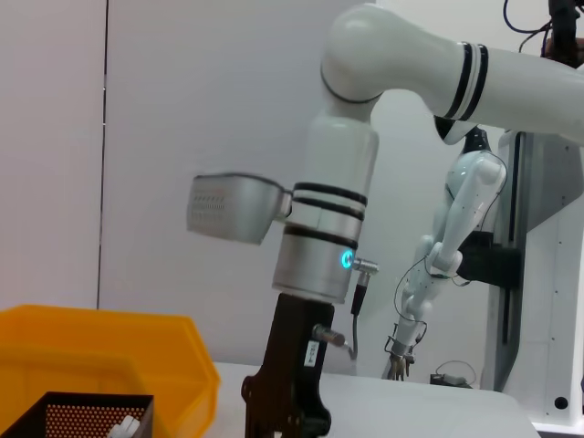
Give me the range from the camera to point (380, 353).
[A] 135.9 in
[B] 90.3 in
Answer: [B] 90.3 in
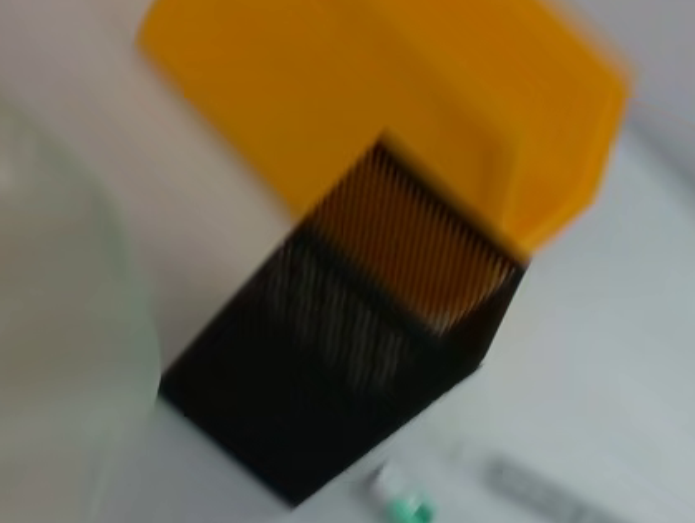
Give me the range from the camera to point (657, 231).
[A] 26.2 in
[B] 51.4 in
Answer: [A] 26.2 in
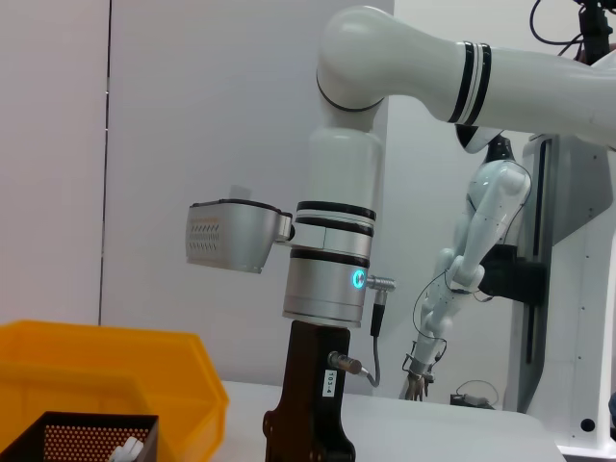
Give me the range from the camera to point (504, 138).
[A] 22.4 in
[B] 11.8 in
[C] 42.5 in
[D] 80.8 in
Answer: [D] 80.8 in
